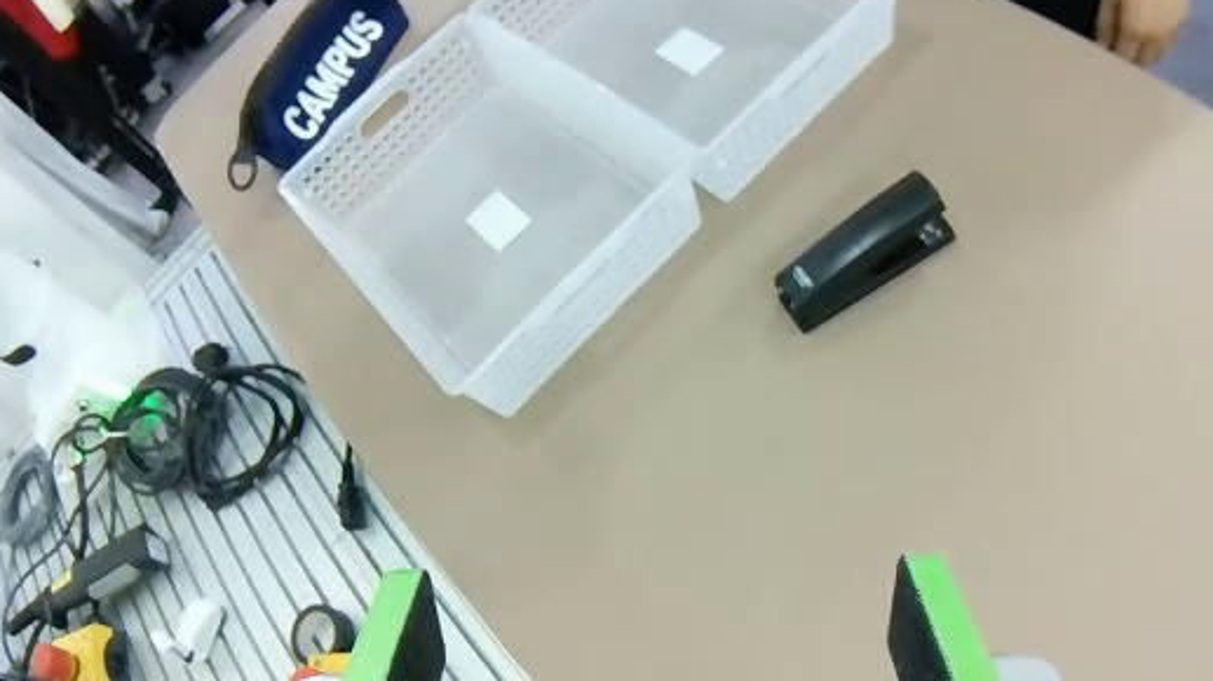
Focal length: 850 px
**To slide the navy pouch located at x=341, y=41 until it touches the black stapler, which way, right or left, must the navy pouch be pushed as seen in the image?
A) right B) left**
A

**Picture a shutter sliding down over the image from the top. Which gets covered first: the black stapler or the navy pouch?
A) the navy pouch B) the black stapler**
A

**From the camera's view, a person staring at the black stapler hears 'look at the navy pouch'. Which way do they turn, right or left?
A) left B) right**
A

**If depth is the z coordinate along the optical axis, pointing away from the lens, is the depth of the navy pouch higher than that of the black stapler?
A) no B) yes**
B

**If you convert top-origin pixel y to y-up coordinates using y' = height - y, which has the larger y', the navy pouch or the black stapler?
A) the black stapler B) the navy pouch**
B

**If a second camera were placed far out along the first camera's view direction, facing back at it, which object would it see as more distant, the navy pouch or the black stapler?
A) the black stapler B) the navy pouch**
A

